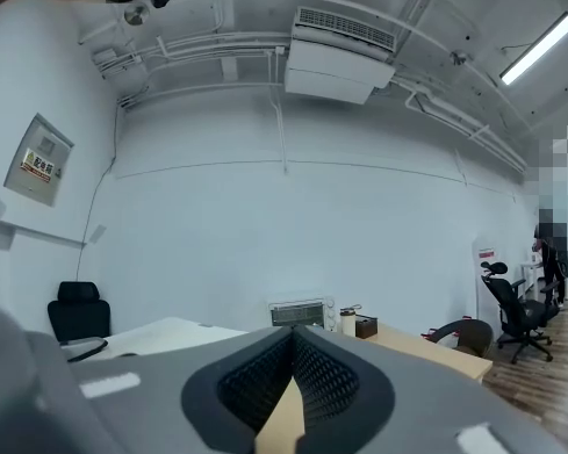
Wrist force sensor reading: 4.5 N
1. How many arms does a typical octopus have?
A typical octopus has eight arms.
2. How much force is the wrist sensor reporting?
The wrist sensor is reporting 4.5 N.
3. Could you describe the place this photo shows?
It looks like an office or workroom with a big plain white wall, pipes running along the ceiling and an air-conditioning unit mounted up high. Desks and black office chairs stand around the room, and a person is partly visible at the far right. The gripper fills much of the foreground.
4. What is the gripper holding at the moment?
It doesn't appear to be holding anything.
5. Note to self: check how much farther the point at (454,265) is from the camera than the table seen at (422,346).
It's 0.89 m farther away.
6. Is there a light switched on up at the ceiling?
Yes, a long bright light is glowing at the upper right.
